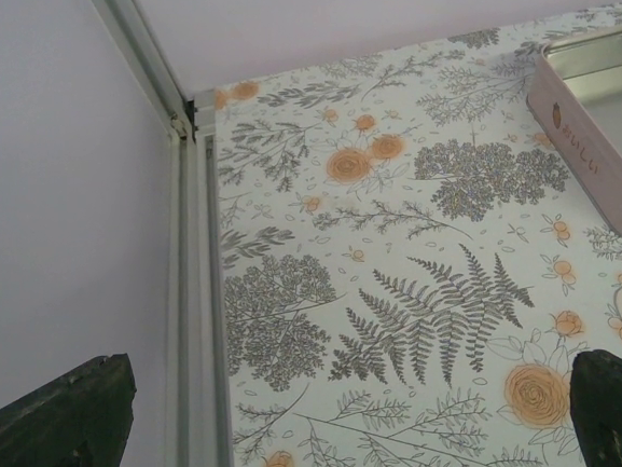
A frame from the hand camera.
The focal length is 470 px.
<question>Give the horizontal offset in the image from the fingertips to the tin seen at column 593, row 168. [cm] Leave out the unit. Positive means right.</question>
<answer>19.5</answer>
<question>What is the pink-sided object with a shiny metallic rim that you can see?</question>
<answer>An open tin or box-like container</answer>
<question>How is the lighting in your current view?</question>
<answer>Rather dim and soft</answer>
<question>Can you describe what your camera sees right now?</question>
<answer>I'm looking down at a surface covered with a pale botanical print of grey ferns, leafy sprigs and orange flowers. A pink-sided container with a metallic rim sits partly in view at the upper right, and plain pale panels with a metal frame border the surface on the left and at the top. Dark gripper tips show at the lower left and lower right edges.</answer>
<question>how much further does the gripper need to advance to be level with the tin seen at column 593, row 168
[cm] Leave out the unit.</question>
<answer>27.8</answer>
